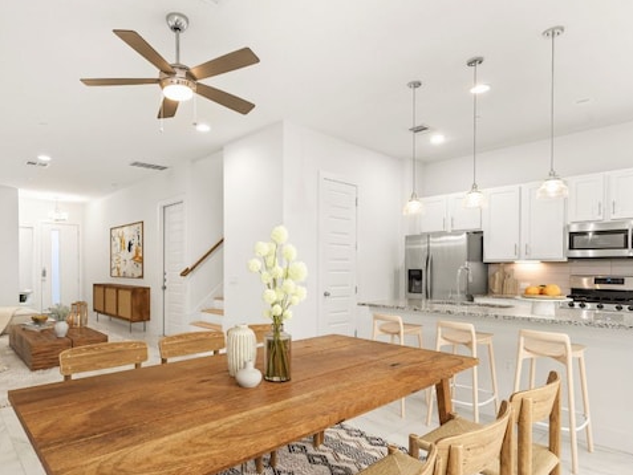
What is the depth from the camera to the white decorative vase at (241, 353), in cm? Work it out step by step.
Edge pixels: (235, 325), (235, 376)
True size across the view ≈ 21.3 cm
Size in the image = 376 - 325 = 51 px
Focal length ≈ 410 px
Depth = focal length · true size / size in the image = 410 · 21.3 / 51 = 171.2 cm
